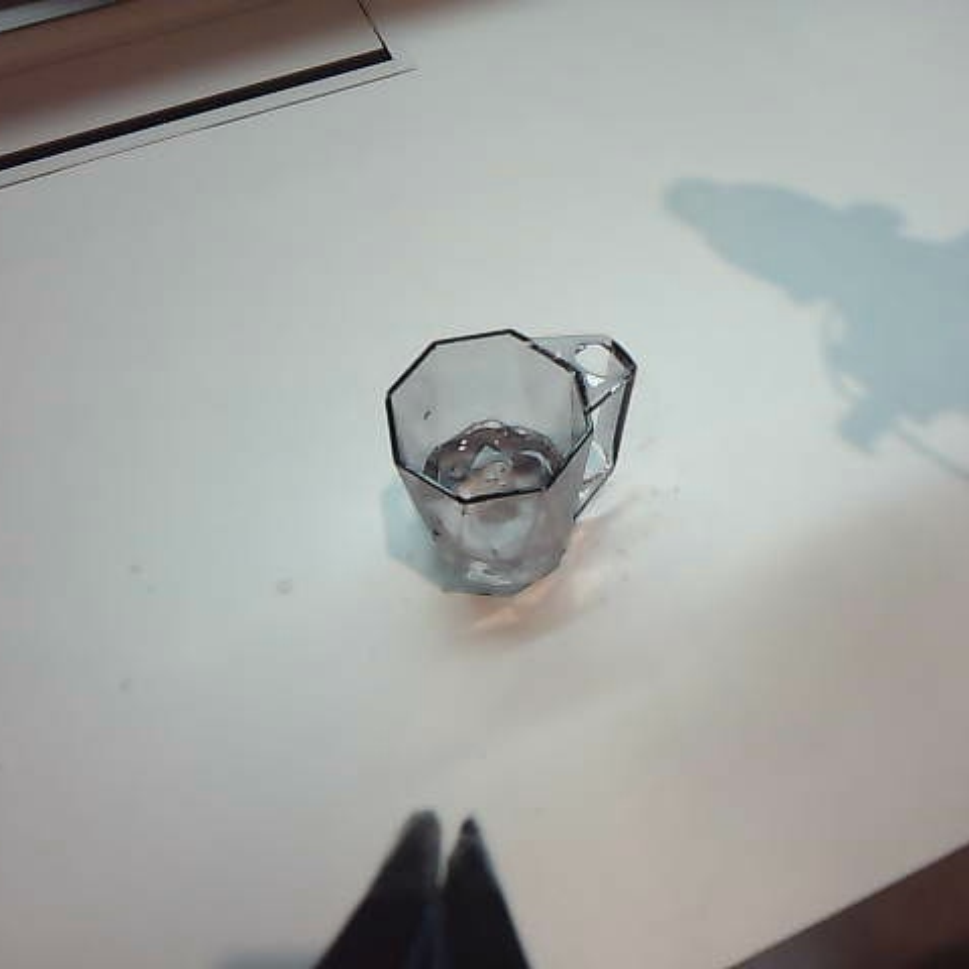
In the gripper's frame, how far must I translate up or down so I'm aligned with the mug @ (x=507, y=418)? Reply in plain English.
The up/down move of the end effector in its own frame that lines it up with the mug @ (x=507, y=418) is 91 mm down.
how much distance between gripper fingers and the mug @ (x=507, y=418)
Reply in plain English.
The fingertips are 319 mm from the mug @ (x=507, y=418).
